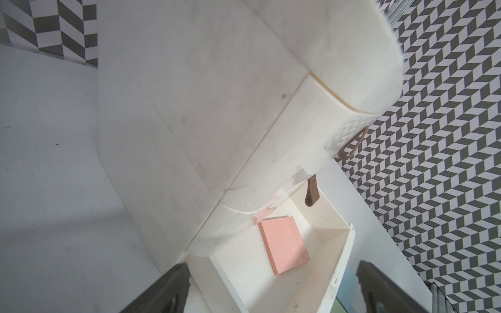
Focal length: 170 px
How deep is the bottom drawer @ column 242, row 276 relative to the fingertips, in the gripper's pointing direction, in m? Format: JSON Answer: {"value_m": 0.085}
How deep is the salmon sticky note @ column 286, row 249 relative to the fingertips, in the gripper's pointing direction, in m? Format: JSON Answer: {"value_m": 0.136}
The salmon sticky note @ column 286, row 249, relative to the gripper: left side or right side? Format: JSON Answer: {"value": "right"}
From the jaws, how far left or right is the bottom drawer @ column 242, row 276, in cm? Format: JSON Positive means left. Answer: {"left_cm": 2.9}
